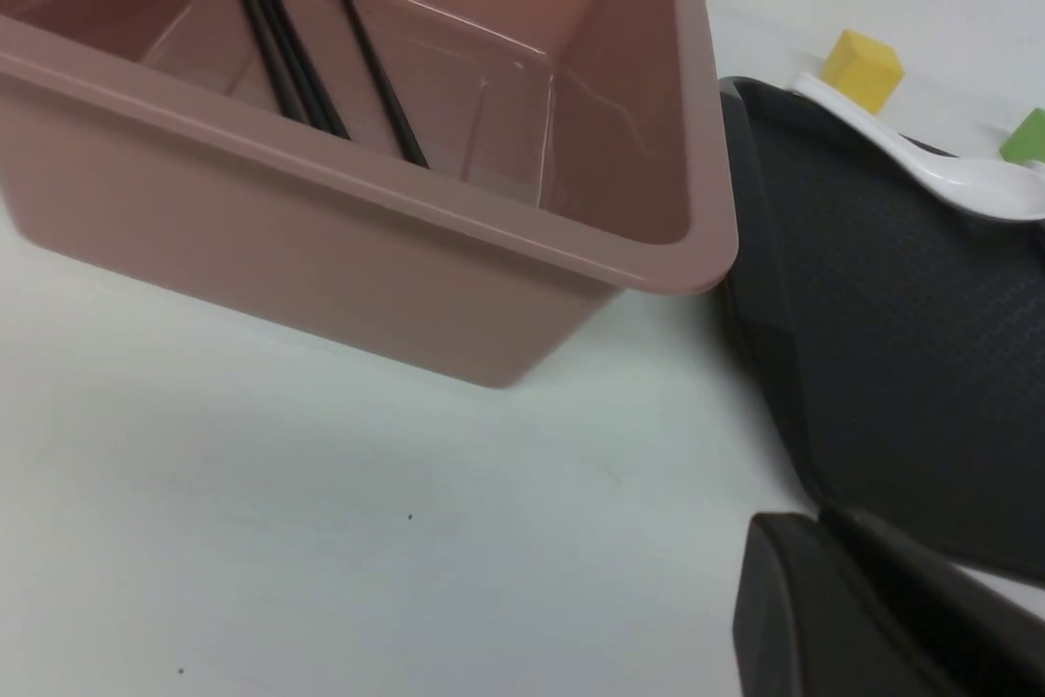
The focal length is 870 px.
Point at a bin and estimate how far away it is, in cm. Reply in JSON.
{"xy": [336, 243], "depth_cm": 22.6}
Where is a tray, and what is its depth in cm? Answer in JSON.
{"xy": [915, 369], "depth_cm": 36.9}
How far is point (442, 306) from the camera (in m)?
0.24
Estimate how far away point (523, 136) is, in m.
0.40
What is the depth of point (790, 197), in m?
0.43
